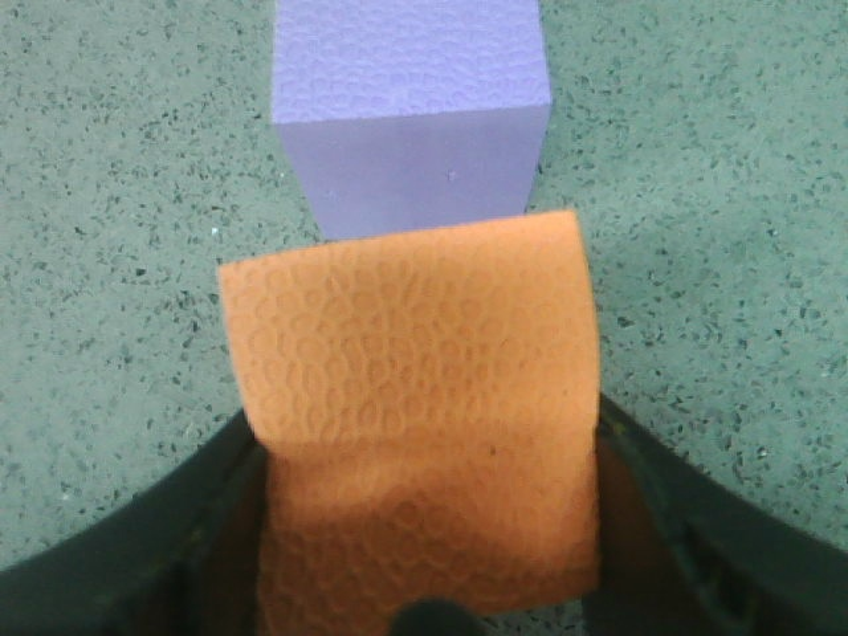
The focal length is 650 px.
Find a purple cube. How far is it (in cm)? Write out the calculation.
Location: (411, 106)
Edge pixels: (273, 119), (547, 119)
Span in the image = 547 - 273 = 274 px
True span: about 5.9 cm
Depth = focal length * true span / span in the image = 650 * 5.9 / 274 = 14.0 cm
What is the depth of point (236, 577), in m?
0.084
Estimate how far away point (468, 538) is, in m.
0.096
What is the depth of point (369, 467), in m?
0.095
